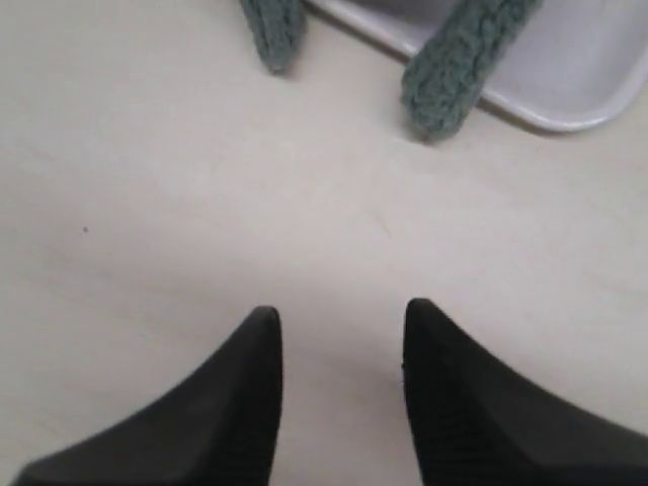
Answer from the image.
What distance is the tray seen at (577, 71) from the camera at (cm)? Reply in plain English.
Somewhere near 22.0 cm.
How far is the tray seen at (577, 71) away from the surface at (642, 397) (cm)? Reply in plain English.
Roughly 14.2 cm in a straight line.
Find out if the surface at (448, 189) is farther than 10 cm from the camera
Yes.
Please report the distance between the lens and the surface at (92, 197). I need it in cm. Reply in plain English.
Roughly 23.9 cm from the viewpoint.
In the actual world, the surface at (591, 57) is how far from the surface at (448, 189) (cm)? Reply in plain English.
Roughly 8.4 cm in a straight line.
